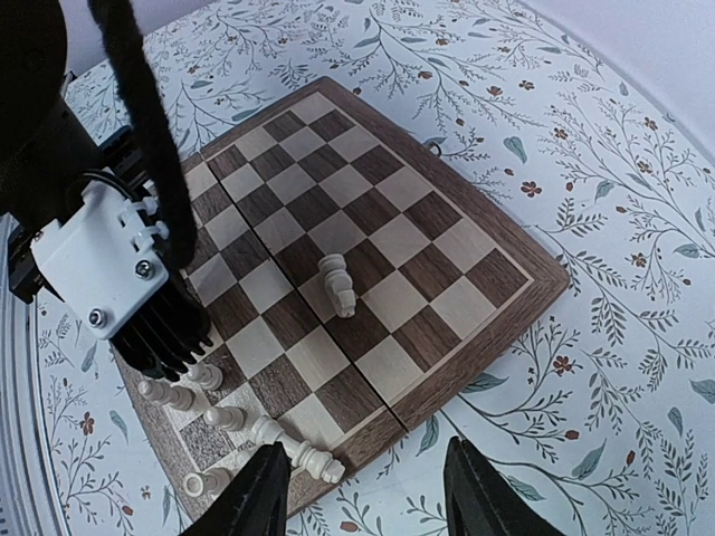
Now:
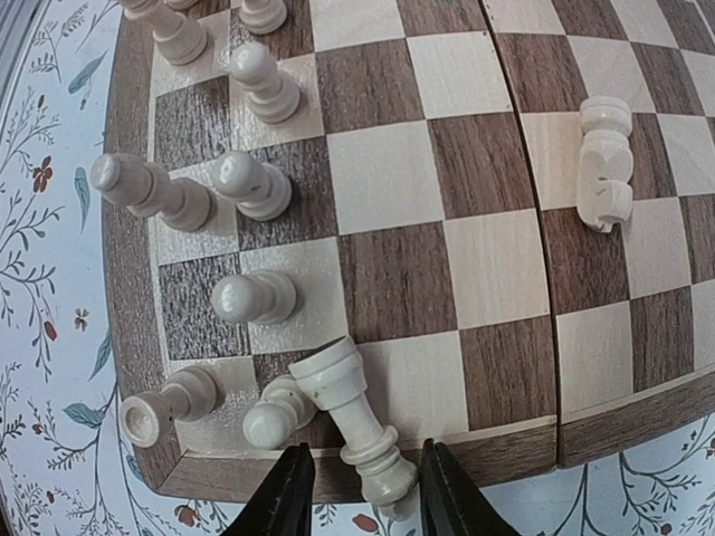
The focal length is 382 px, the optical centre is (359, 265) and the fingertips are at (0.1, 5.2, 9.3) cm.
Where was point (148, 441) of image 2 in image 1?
[198, 492]
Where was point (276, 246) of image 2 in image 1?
[226, 397]
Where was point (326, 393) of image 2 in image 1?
[265, 438]
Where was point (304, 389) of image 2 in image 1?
[257, 443]
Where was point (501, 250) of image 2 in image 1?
[313, 349]
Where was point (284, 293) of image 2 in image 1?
[235, 412]
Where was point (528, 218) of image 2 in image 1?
[319, 330]
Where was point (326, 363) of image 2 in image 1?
[259, 426]
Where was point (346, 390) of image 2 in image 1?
[272, 433]
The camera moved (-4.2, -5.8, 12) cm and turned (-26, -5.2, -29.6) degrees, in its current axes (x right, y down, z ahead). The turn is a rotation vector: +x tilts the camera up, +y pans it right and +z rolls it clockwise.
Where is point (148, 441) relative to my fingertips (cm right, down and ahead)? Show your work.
Match in image 1: (198, 492)
Lens distortion: noticeable, but triangulation still works here
With the camera's turn undone = (198, 492) rotated by (26, 5.2, 29.6) degrees = (212, 217)
Disparity in y = 217 - 441 = -224 px
Pixels from centre = 217 - 265 = -48 px
Depth = (focal length * move down - pixels from centre * move ahead) / disparity = (382 * (-5.8) - (-48) * 12) / (-224) = (-2215.6 - (-576)) / (-224) = -1639.6 / (-224) = 7.3 cm
Right of the camera ~ -4.9 cm
Down from the camera ~ 4.1 cm
From the fingertips = (right, down, depth) - fingertips = (-4.9, 4.1, 7.3) - (0.1, 5.2, 9.3) = (-5.0, -1.1, -2.0) cm
Is that point where the fingertips would close? no
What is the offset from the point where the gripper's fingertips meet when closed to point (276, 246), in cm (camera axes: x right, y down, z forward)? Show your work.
Match in image 1: (226, 397)
Lens distortion: too large to triangulate
Depth by eye ~ 10.7 cm
Right of the camera = (x - centre x) * depth / focal length = (276 - 359) * 10.7 / 382 = -2.3 cm
Down from the camera = (y - centre y) * depth / focal length = (246 - 265) * 10.7 / 382 = -0.5 cm
From the fingertips = (right, down, depth) - fingertips = (-2.3, -0.5, 10.7) - (0.1, 5.2, 9.3) = (-2.4, -5.7, 1.4) cm
Is that point where the fingertips would close? no
